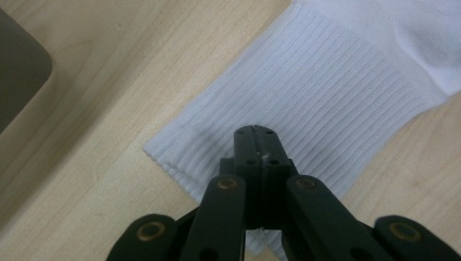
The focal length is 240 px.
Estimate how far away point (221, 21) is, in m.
0.117
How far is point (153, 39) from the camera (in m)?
0.116
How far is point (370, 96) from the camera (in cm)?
11.8
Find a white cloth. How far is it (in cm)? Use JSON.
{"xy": [351, 64], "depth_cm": 11.0}
